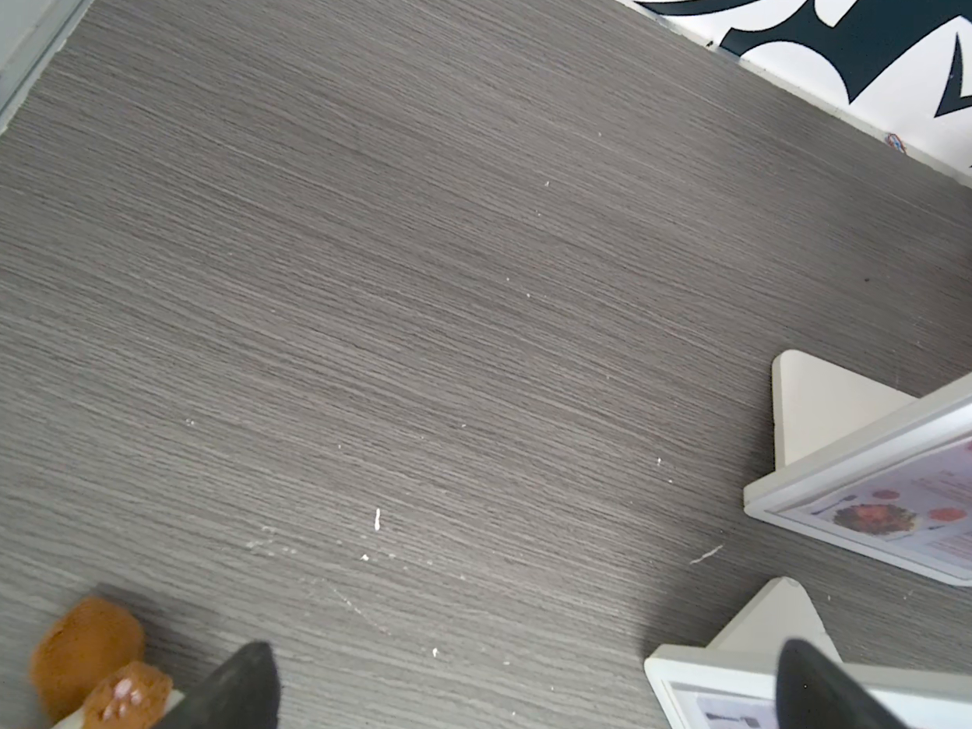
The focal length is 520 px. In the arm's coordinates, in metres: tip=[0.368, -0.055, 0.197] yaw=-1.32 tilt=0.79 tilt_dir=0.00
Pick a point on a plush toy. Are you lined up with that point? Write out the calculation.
Plush toy: pixel (79, 697)
Going straight down, the gripper lands at: (431, 589)
Error right in the image: about -0.139 m
Error up in the image: about -0.034 m
Image right, in the arm's axes = (cos(yaw), sin(yaw)) = (cos(-1.32), sin(-1.32)) = (0.248, -0.969)
Image up, in the arm's axes = (-sin(yaw), cos(yaw)) = (0.969, 0.248)
Move = error right * image right + error up * image up = -0.139 * (0.248, -0.969) + (-0.034) * (0.969, 0.248) = (-0.067, 0.126) m
Goal = tip + move = (0.368, -0.055) + (-0.067, 0.126) = (0.301, 0.071) m
Distance to move = sqrt((-0.067)^2 + 0.126^2) = 0.143 m
Lined up (within 0.02 m)? 0.143 >= 0.02, so no
